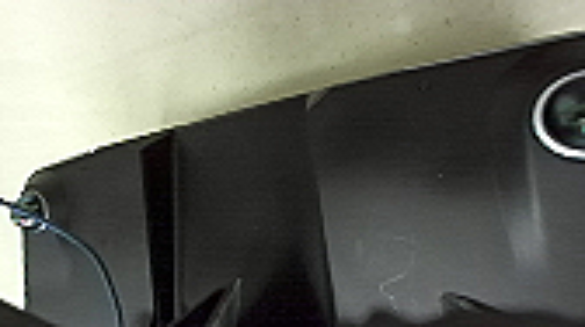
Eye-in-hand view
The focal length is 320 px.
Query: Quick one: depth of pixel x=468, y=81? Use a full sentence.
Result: The depth of pixel x=468, y=81 is 21.5 cm.
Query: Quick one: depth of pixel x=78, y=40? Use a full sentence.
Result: The depth of pixel x=78, y=40 is 72.2 cm.
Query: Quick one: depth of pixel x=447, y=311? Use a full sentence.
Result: The depth of pixel x=447, y=311 is 13.0 cm.
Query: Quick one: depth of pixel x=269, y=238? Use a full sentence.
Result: The depth of pixel x=269, y=238 is 31.2 cm.
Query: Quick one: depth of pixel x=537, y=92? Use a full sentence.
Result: The depth of pixel x=537, y=92 is 19.6 cm.
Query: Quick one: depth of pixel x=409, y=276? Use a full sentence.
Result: The depth of pixel x=409, y=276 is 23.0 cm.
